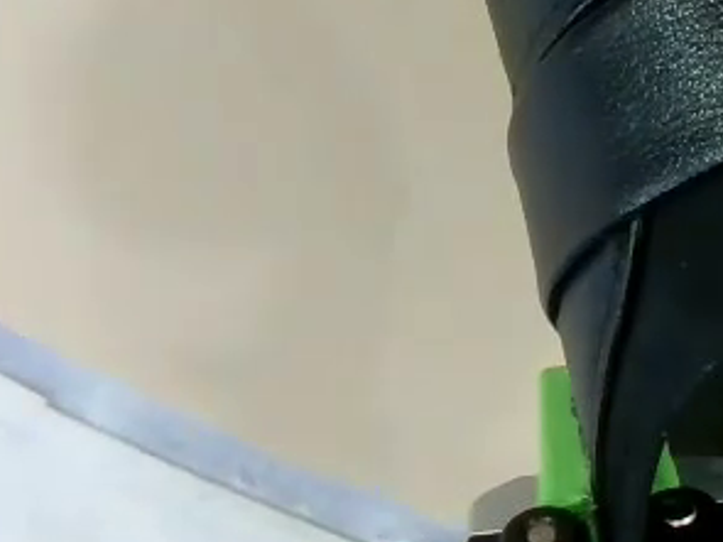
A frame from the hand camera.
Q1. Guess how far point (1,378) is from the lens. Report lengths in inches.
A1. 61.4 in.

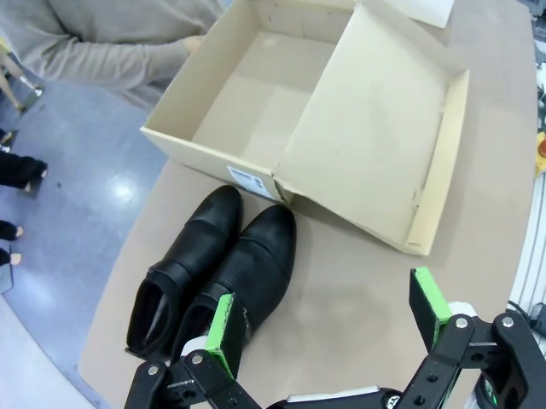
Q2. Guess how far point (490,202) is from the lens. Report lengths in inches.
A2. 15.5 in.

